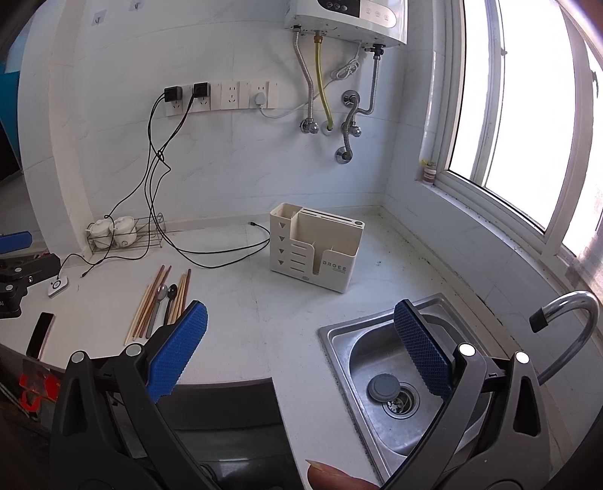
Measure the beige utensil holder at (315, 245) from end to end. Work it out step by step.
Actual size ≈ 20.6 cm
Endpoints: (271, 235), (355, 258)
Size in the image = sqrt((355 - 271)^2 + (258 - 235)^2) = 87 px
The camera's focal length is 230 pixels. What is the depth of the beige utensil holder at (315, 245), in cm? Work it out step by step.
Depth = focal length * actual size / size in the image = 230 * 20.6 / 87 = 54.5 cm
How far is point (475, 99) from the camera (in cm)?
48.5
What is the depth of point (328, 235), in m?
0.55
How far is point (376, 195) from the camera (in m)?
0.92
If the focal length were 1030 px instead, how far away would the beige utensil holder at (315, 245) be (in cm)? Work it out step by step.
Depth = focal length * actual size / size in the image = 1030 * 20.6 / 87 = 243.9 cm
